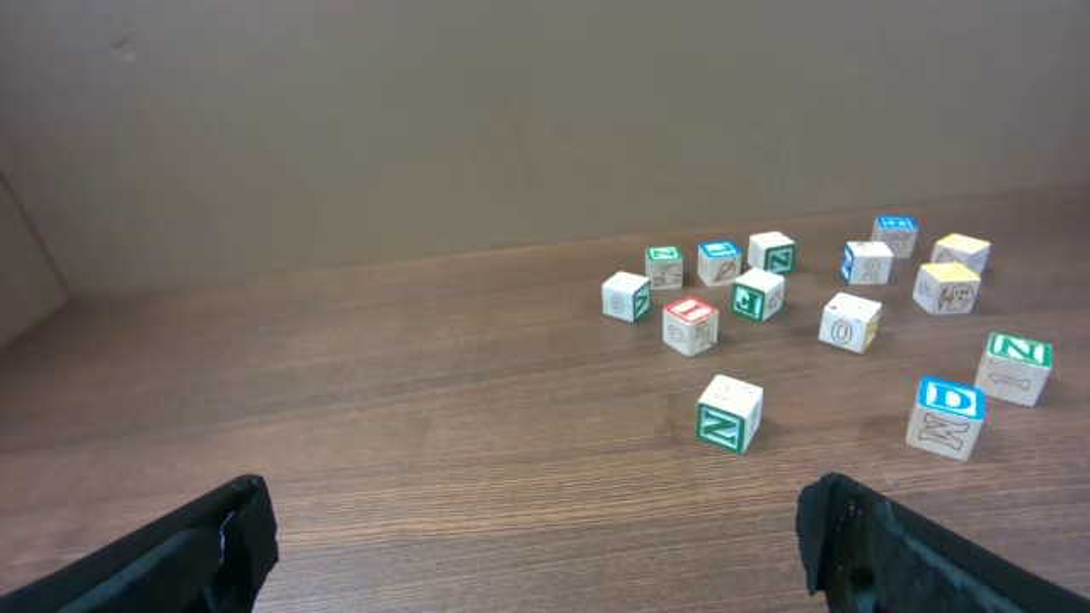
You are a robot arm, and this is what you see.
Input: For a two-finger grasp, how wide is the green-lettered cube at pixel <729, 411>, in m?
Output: 0.037
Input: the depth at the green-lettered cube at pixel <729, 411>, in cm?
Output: 31.9
